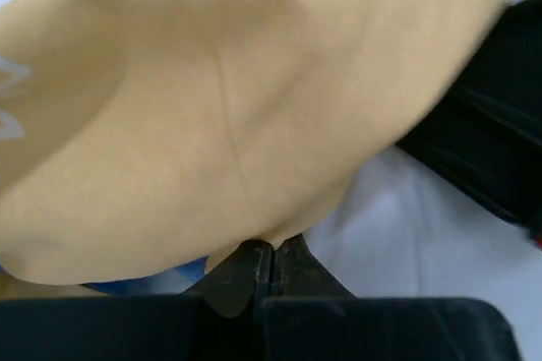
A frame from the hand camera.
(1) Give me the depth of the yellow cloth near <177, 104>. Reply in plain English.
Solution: The yellow cloth near <177, 104> lies at roughly 115 mm from the camera.
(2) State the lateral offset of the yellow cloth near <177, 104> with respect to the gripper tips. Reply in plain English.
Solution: I need to move sideways to line up with the yellow cloth near <177, 104>, and the move is 29 mm left.
